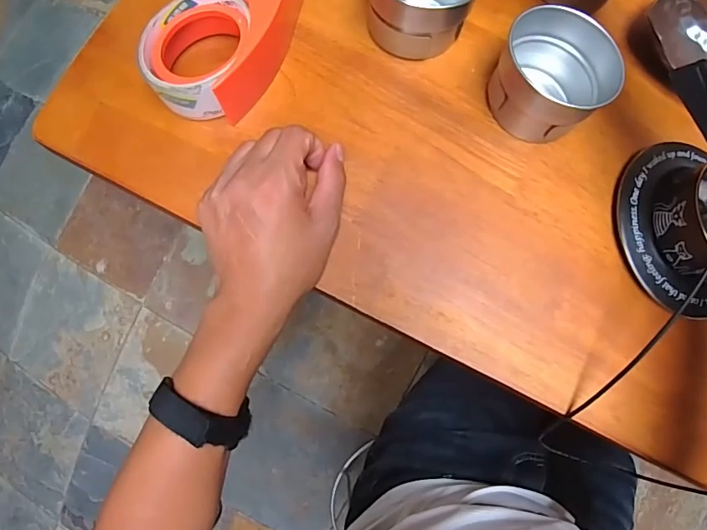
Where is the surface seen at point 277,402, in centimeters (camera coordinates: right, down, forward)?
(-16.8, 29.3, 107.5)

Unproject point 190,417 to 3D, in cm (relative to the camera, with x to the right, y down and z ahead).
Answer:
(-10.3, 9.1, 29.8)

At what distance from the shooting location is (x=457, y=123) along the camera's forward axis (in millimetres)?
369

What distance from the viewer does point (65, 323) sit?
3.664 feet

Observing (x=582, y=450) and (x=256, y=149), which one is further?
(x=582, y=450)

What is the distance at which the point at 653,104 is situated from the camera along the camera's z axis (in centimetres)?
37.2

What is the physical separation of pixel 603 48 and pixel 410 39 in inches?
5.49

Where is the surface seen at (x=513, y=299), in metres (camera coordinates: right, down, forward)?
(0.114, 0.023, 0.352)

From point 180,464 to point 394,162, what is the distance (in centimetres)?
25.2

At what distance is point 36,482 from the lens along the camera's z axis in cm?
108.1

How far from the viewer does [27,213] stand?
1.168 metres

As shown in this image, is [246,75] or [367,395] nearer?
[246,75]

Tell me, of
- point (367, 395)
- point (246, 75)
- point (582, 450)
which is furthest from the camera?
point (367, 395)

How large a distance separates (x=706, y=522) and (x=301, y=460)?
1137 mm

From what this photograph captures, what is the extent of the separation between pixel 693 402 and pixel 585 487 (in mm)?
216

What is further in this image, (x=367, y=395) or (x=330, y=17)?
(x=367, y=395)

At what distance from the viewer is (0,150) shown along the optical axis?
47.68 inches

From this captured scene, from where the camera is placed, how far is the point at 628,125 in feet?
1.215

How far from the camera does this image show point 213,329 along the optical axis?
0.322 m

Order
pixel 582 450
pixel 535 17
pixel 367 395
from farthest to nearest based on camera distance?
pixel 367 395, pixel 582 450, pixel 535 17

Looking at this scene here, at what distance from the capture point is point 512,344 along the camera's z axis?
0.345 meters

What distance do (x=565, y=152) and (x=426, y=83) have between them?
4.67 inches

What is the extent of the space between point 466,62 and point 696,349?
29.5 cm
